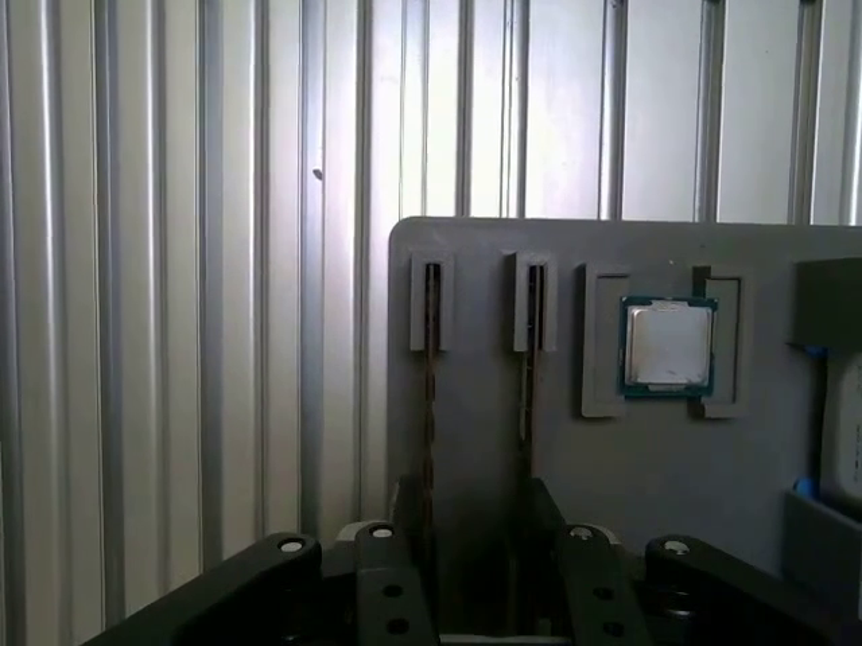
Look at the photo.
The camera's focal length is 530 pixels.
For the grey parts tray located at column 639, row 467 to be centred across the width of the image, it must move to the left.
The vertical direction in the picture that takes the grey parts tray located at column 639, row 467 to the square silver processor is up.
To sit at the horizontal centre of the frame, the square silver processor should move left.
